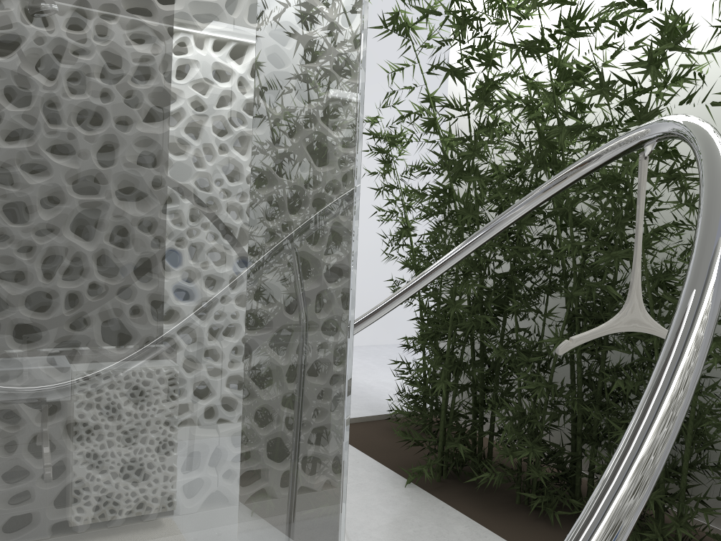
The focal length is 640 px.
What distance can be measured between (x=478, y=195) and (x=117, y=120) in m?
2.94

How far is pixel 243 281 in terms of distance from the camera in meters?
1.52

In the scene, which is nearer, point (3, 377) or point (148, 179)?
point (3, 377)

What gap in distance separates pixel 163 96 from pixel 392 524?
294 centimetres

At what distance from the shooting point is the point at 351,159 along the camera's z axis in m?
1.65

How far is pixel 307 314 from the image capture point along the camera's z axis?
161 centimetres

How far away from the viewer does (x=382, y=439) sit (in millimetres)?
5334

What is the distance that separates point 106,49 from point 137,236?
40 cm

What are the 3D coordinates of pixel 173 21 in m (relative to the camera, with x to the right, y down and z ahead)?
(-0.41, -0.55, 1.40)

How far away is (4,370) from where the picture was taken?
1278 mm

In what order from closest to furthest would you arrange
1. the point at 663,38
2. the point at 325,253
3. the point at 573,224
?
the point at 325,253 < the point at 663,38 < the point at 573,224

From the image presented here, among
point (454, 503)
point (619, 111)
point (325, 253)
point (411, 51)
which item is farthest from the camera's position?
point (411, 51)

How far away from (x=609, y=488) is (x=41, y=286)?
1117 mm

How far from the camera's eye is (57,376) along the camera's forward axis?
1.33 meters

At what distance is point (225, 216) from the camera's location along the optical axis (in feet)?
4.88

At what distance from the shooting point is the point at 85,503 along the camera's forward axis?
1.37 meters

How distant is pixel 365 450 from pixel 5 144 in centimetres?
420

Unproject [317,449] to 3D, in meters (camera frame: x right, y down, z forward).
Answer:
(-0.11, 0.46, 1.65)

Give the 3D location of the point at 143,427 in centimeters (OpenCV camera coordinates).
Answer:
(-49, 35, 142)

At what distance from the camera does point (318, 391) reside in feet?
5.38

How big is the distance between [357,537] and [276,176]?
8.33 ft

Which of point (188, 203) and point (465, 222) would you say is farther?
point (465, 222)

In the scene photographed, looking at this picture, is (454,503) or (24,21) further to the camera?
(454,503)
